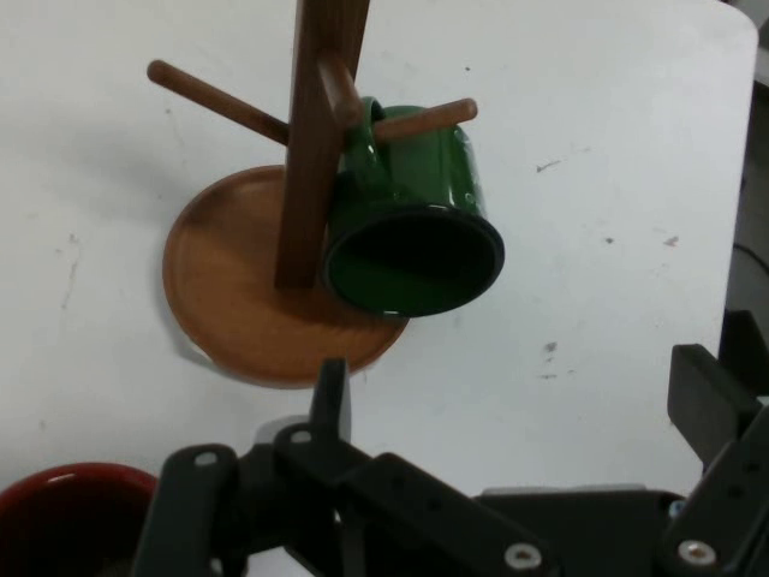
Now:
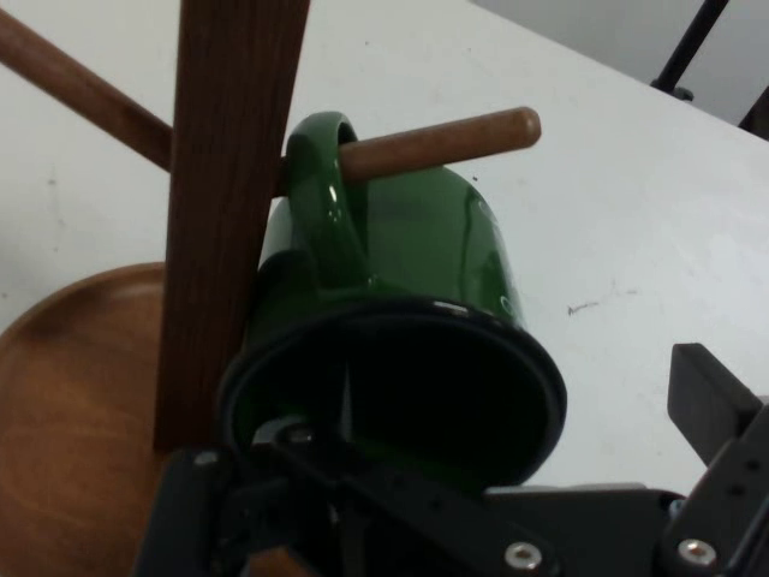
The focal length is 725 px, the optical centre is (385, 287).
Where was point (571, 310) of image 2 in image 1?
[539, 169]
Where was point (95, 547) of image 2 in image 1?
[253, 340]
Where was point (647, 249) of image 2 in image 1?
[602, 113]
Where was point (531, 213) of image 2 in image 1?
[512, 93]
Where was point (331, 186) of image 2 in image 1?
[369, 146]
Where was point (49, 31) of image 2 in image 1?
out of view
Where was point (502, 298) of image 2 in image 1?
[466, 194]
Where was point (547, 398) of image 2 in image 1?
[494, 252]
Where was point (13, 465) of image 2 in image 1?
[200, 300]
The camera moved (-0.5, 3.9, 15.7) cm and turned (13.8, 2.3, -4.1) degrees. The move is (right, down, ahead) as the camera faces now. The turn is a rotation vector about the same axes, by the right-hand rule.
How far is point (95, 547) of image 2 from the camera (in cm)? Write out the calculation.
Same point in image 1: (253, 340)
Lens distortion: small
Corrected for the turn = (253, 340) rotated by (-13.8, -2.3, 4.1) degrees = (205, 512)
Disparity in x = 205 - 95 = 110 px
Pixels from centre = 205 - 385 = -180 px
Depth = (focal length * move right - pixels from centre * move ahead) / disparity = (725 * (-0.5) - (-180) * 15.7) / 110 = (-362.5 - (-2826)) / 110 = 2463.5 / 110 = 22.4 cm
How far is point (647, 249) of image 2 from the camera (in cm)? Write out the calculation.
Same point in image 1: (602, 113)
Lens distortion: small
Corrected for the turn = (602, 113) rotated by (-13.8, -2.3, 4.1) degrees = (571, 306)
Disparity in x = 571 - 647 = -76 px
Pixels from centre = 571 - 385 = 186 px
Depth = (focal length * move right - pixels from centre * move ahead) / disparity = (725 * (-0.5) - 186 * 15.7) / (-76) = (-362.5 - 2920.2) / (-76) = -3282.7 / (-76) = 43.2 cm
